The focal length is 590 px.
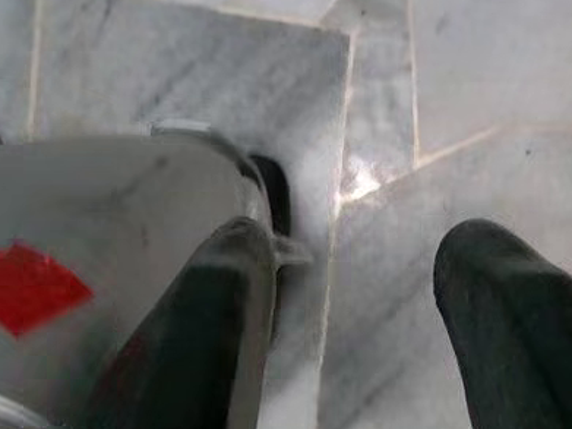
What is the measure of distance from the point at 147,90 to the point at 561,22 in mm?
422

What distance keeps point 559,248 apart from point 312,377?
0.286 m

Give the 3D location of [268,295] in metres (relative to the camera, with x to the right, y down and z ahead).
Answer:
(-0.003, 0.012, 0.088)

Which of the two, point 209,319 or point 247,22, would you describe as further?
point 247,22

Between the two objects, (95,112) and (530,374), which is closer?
(530,374)

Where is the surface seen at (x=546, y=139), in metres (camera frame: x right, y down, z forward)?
(0.262, -0.075, 0.586)

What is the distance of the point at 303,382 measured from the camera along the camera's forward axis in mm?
619

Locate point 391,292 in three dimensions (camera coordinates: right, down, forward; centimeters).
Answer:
(10.8, 8.0, 60.6)

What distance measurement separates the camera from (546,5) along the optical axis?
578mm

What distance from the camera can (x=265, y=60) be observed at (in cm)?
59.7

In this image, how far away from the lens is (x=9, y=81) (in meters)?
0.613

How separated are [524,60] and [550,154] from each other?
0.320ft

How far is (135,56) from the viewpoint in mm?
604

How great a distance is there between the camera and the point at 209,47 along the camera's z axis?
1.967ft

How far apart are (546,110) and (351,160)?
0.661 ft

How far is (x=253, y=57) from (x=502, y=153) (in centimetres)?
26.9

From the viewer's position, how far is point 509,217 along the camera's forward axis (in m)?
0.593

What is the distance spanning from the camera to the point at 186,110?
0.605 m

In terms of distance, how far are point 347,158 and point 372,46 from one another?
0.116 m

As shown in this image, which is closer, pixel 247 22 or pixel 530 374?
pixel 530 374

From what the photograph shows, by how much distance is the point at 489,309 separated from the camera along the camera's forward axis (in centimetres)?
7.6
